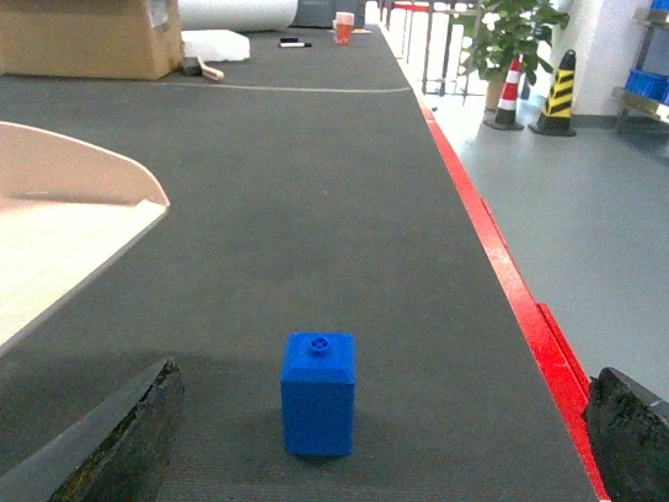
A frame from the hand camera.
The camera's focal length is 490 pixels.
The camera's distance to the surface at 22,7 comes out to one thousand three hundred sixty-five millimetres.
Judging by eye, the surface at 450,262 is five hundred seventy-three millimetres from the camera.
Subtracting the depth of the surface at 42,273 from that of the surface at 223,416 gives seventy-one millimetres.
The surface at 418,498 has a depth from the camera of three hundred two millimetres.
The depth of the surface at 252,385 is three hundred eighty-five millimetres.
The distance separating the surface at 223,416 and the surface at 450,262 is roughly three hundred twenty-five millimetres.
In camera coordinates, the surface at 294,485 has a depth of three hundred eight millimetres.
